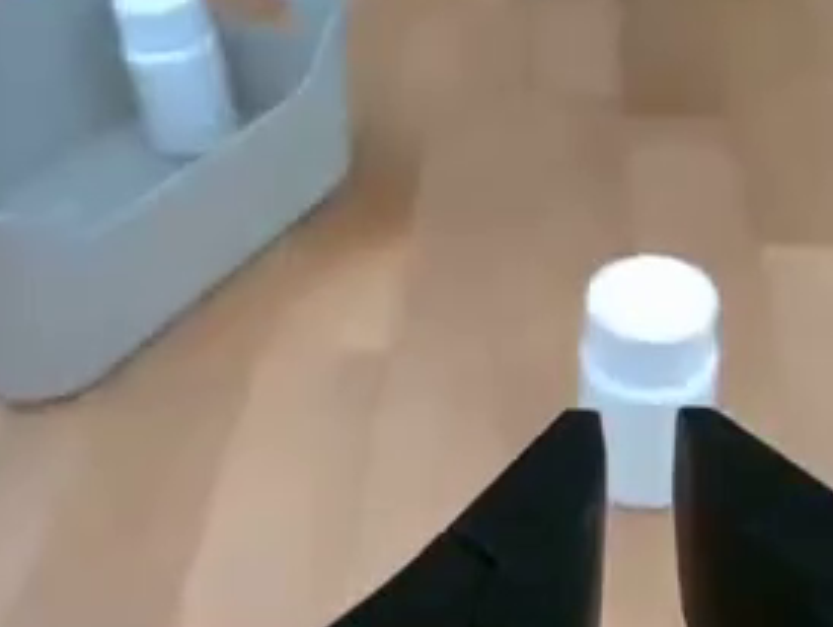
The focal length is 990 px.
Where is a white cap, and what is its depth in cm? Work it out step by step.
Position in the image: (159, 7)
Edges: (119, 24), (202, 3)
Span in pixels = sqrt((202 - 119)^2 + (24 - 3)^2) = 86 px
Real span ≈ 3.4 cm
Distance = focal length * real span / span in pixels = 990 * 3.4 / 86 = 39.1 cm
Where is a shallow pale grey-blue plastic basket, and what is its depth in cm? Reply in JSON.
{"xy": [16, 235], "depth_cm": 28.9}
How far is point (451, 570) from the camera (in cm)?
7.0
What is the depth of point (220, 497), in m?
0.30
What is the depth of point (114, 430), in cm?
32.5
